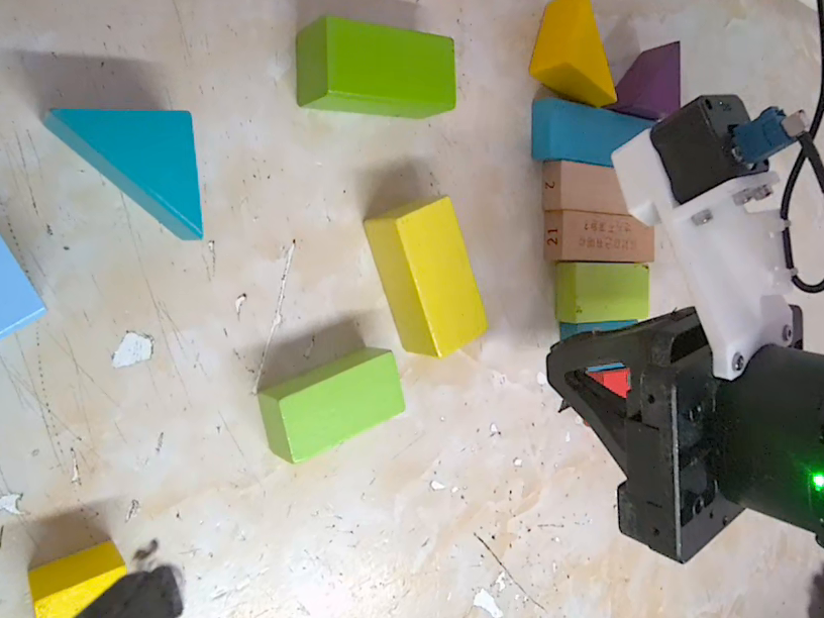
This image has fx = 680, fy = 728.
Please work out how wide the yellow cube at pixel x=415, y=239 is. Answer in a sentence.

Side to side, the width of the yellow cube at pixel x=415, y=239 is about 38 mm.

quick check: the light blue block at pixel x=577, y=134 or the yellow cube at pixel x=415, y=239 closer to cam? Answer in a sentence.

From the camera's viewpoint, the closer of the light blue block at pixel x=577, y=134 and the yellow cube at pixel x=415, y=239 is the yellow cube.

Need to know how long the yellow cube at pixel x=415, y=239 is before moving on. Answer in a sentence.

Along its longest axis, the yellow cube at pixel x=415, y=239 measures 61 mm.

